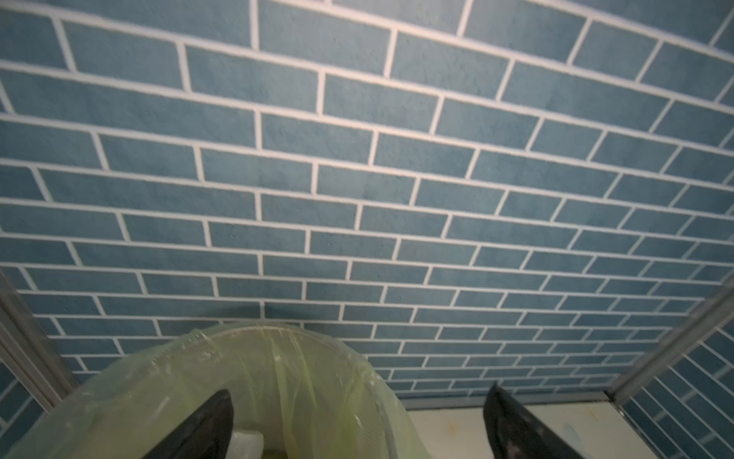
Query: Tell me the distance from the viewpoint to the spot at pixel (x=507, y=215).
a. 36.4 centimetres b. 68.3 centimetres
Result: a. 36.4 centimetres
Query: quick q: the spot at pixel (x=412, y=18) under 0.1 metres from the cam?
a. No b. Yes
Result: a. No
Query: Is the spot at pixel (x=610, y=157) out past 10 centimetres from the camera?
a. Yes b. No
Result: a. Yes
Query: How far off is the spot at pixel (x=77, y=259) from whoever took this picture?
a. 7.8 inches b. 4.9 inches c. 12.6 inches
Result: c. 12.6 inches
